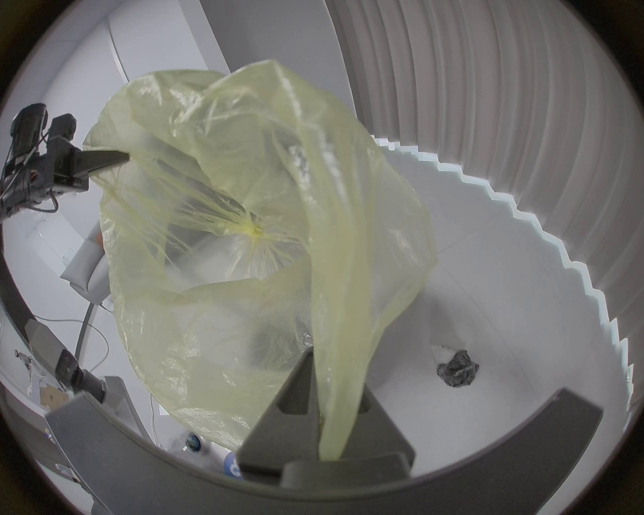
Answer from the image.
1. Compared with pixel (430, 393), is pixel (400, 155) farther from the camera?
Yep.
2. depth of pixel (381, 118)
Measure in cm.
133.2 centimeters.
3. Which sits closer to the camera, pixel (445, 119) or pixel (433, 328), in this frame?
Pixel (433, 328).
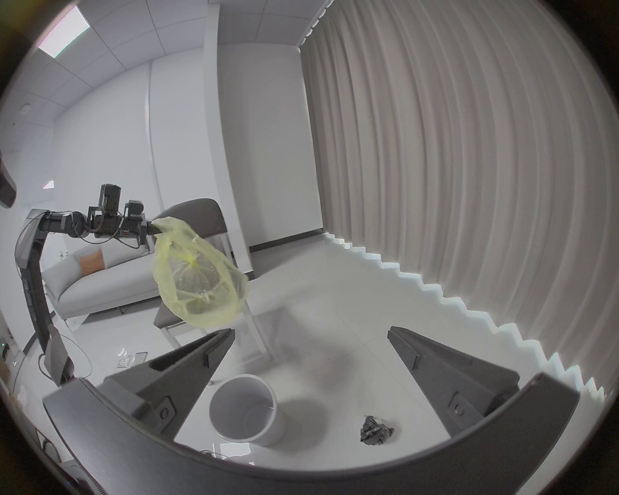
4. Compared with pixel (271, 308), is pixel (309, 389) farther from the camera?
Nope.
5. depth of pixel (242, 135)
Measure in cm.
171.2 centimeters.
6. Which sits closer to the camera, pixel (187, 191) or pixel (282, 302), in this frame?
Pixel (282, 302).
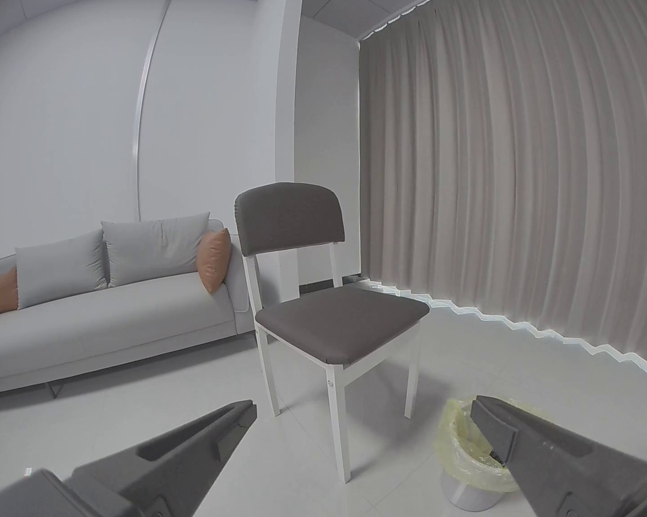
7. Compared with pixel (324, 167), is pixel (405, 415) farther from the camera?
Nope.
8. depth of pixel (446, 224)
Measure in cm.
169.3 centimeters.
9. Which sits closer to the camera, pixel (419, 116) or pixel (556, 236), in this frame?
Pixel (556, 236).
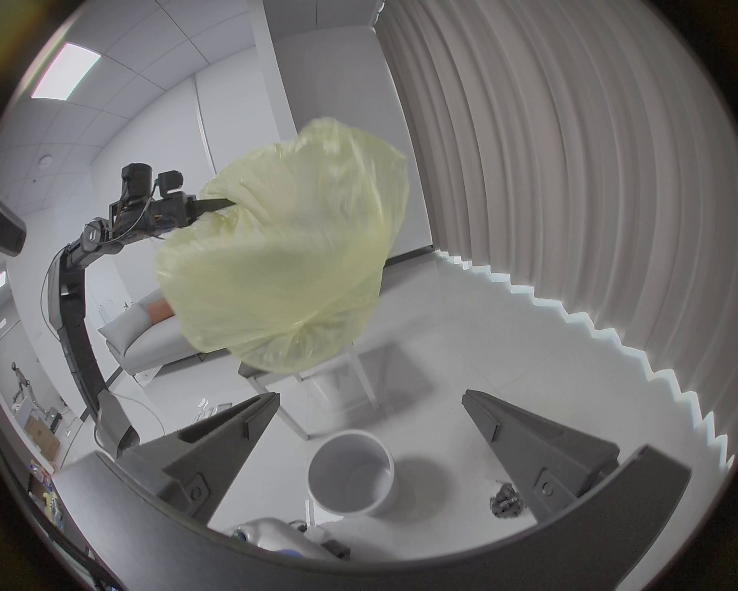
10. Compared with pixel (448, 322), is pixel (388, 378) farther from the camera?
Nope.
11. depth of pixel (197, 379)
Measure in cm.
124.1 centimeters.
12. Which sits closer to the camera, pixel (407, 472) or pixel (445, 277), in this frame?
Pixel (407, 472).
